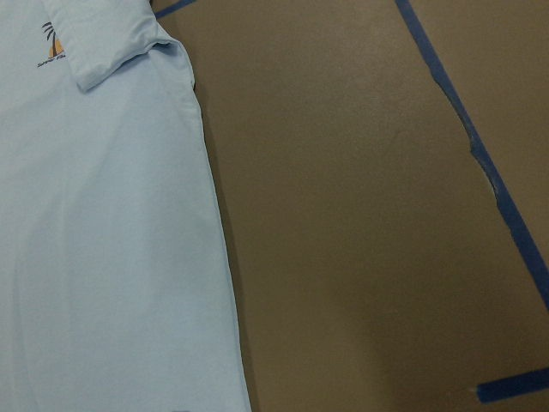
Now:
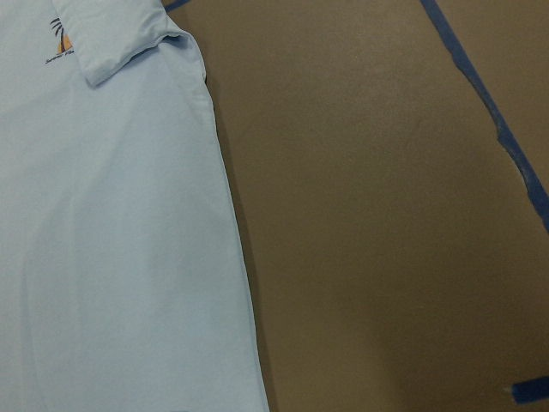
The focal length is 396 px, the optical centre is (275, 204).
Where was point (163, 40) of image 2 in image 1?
[153, 47]
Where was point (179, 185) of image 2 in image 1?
[167, 190]
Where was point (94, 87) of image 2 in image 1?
[85, 92]
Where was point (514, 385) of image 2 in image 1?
[478, 386]
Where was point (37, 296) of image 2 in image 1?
[28, 297]
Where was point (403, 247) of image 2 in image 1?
[380, 253]
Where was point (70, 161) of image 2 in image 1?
[61, 165]
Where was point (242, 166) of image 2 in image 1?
[228, 173]
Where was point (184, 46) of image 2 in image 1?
[174, 54]
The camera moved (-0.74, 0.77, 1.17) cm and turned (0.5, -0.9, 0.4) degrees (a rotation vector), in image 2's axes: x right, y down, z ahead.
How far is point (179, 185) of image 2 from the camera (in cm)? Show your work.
Same point in image 1: (167, 190)
Lens distortion: small
With the camera's turn undone = (167, 190) rotated by (-0.5, 0.9, -0.4) degrees = (174, 194)
Disparity in y = 194 - 185 = 9 px, too small to triangulate
Estimated depth ~ 32.5 cm
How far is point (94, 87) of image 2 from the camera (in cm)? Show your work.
Same point in image 1: (85, 92)
Lens distortion: small
With the camera's turn undone = (85, 92) rotated by (-0.5, 0.9, -0.4) degrees = (92, 98)
Disparity in y = 98 - 87 = 11 px
Pixels from centre = 98 - 204 = -106 px
Depth = (focal length * move down - pixels from centre * move ahead) / disparity = (396 * 0.77 - (-106) * 1.17) / 11 = (304.92 - (-124.02)) / 11 = 428.94 / 11 = 39.0 cm
